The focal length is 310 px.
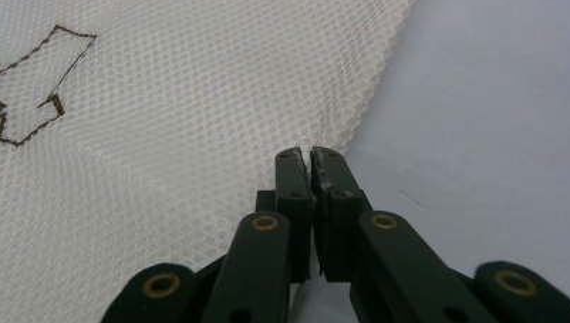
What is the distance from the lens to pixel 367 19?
5.04 inches

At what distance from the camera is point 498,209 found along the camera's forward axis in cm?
10.5

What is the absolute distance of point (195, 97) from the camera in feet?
0.40

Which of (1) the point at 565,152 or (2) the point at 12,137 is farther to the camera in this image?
(2) the point at 12,137

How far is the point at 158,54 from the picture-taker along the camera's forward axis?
13.8cm

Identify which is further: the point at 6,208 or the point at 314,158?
the point at 6,208

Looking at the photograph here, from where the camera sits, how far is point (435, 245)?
10.4cm

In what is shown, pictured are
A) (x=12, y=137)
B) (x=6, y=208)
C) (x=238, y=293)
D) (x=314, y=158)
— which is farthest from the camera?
(x=12, y=137)

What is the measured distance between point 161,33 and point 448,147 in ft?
0.44

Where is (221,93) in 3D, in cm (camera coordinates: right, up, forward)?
(-2.5, 2.7, 12.1)

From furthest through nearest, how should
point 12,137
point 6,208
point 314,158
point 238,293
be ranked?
point 12,137
point 6,208
point 314,158
point 238,293

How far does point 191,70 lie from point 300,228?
0.09 metres

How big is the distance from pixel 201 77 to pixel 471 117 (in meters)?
0.11

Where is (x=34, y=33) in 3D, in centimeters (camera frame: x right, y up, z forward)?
(-13.4, 6.8, 16.6)

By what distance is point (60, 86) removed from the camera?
0.15 meters

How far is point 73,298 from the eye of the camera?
94 mm

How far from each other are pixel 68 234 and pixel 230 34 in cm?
10.0

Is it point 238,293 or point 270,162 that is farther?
point 270,162

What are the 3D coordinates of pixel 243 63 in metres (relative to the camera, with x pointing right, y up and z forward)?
(-0.017, 0.040, 0.127)

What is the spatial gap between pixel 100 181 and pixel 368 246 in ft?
0.32

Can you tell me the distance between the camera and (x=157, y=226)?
0.10 metres

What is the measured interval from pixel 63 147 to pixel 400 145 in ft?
0.45

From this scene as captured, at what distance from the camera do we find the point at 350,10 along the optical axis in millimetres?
133
